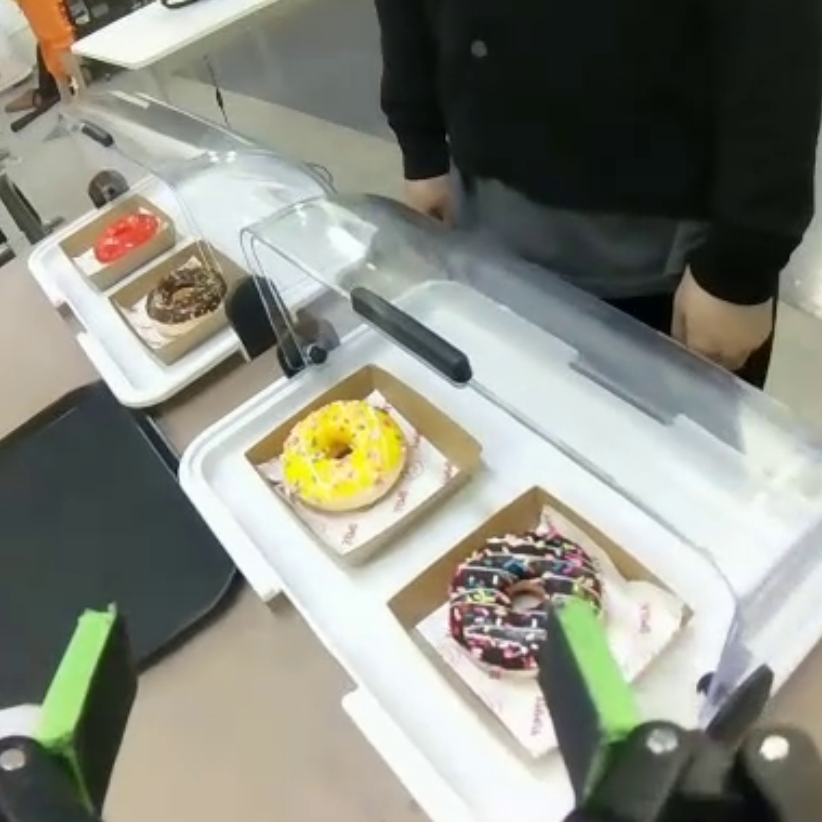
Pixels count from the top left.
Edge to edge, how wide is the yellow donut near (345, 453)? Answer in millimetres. 90
